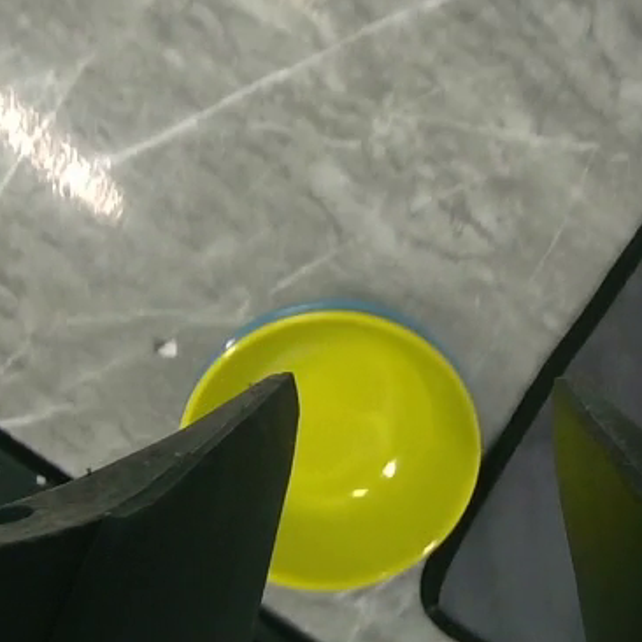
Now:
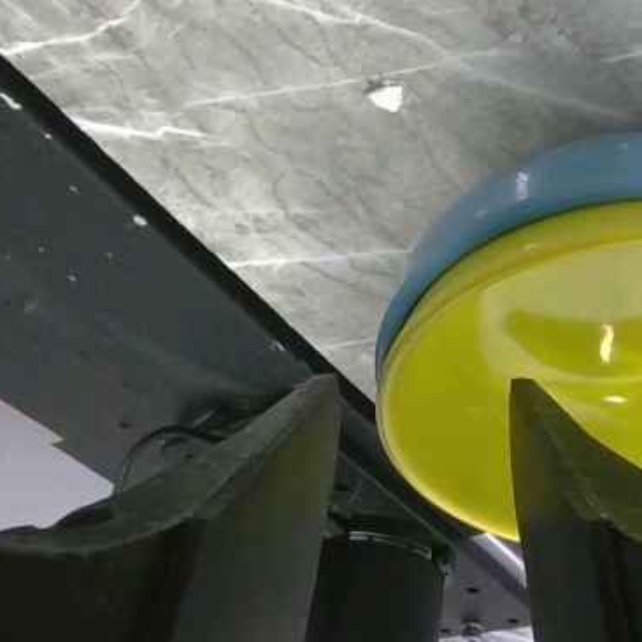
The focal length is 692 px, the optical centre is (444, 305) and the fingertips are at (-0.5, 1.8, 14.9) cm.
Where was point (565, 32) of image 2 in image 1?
[242, 286]
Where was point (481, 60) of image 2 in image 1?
[207, 314]
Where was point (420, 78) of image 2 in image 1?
[182, 333]
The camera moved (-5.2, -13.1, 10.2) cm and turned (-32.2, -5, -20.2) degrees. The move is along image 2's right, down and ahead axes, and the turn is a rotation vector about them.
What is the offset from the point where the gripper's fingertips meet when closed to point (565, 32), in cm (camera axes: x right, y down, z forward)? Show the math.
In image 1: (242, 286)
Lens distortion: small
Without the rotation = (242, 286) rotated by (32.2, 5, 20.2) degrees = (370, -223)
Parallax in y = -223 - 32 = -255 px
Pixels from centre = -223 - 305 = -528 px
Depth = (focal length × move down - pixels from centre × move ahead) / parallax = (692 × (-13.1) - (-528) × 10.2) / (-255) = (-9065.2 - (-5385.6)) / (-255) = -3679.6 / (-255) = 14.4 cm
Right of the camera = (x - centre x) × depth / focal length = (565 - 444) × 14.4 / 692 = 2.5 cm
Down from the camera = (y - centre y) × depth / focal length = (32 - 305) × 14.4 / 692 = -5.7 cm
Offset = (right, down, depth) - fingertips = (2.5, -5.7, 14.4) - (-0.5, 1.8, 14.9) = (3.0, -7.5, -0.5) cm
Between the fingers? no
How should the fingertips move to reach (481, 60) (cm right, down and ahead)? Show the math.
In image 1: (207, 314)
Lens distortion: small
Without the rotation = (207, 314) rotated by (32.2, 5, 20.2) degrees = (323, -199)
Parallax in y = -199 - 60 = -259 px
Pixels from centre = -199 - 305 = -504 px
Depth = (focal length × move down - pixels from centre × move ahead) / parallax = (692 × (-13.1) - (-504) × 10.2) / (-259) = (-9065.2 - (-5140.8)) / (-259) = -3924.4 / (-259) = 15.2 cm
Right of the camera = (x - centre x) × depth / focal length = (481 - 444) × 15.2 / 692 = 0.8 cm
Down from the camera = (y - centre y) × depth / focal length = (60 - 305) × 15.2 / 692 = -5.4 cm
Offset = (right, down, depth) - fingertips = (0.8, -5.4, 15.2) - (-0.5, 1.8, 14.9) = (1.3, -7.2, 0.3) cm
Between the fingers? no
